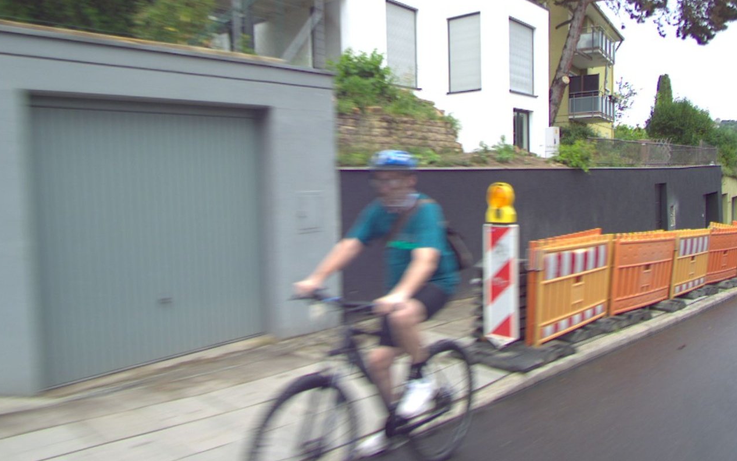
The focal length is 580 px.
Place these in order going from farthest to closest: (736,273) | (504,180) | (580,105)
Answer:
1. (580,105)
2. (736,273)
3. (504,180)

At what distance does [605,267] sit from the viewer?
283 inches

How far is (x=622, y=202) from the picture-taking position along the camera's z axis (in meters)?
13.2

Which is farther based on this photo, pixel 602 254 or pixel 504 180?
pixel 504 180

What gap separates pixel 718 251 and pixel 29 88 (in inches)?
444

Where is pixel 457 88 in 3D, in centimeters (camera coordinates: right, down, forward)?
(284, -444, 1892)

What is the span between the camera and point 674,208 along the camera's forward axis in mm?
16344

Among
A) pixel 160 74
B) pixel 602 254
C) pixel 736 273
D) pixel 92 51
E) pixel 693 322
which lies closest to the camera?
pixel 92 51

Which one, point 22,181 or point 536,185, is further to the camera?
point 536,185

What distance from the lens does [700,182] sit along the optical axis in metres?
18.5

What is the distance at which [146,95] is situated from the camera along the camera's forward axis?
16.7 feet

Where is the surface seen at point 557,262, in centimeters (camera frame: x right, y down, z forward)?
(189, 30, 604)

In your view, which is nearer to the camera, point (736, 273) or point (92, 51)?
point (92, 51)

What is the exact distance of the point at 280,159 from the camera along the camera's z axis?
624cm

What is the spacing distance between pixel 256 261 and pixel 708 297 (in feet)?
25.4

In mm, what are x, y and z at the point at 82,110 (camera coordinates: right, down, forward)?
(-2551, -1027, 4913)

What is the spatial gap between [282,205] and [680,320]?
5.73 meters

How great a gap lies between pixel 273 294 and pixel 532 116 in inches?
652

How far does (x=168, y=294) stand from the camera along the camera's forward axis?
5.60 meters

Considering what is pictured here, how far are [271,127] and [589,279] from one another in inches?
155

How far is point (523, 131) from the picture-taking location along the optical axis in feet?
72.5

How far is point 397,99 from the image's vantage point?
1226 cm

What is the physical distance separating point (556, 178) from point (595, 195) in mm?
1864
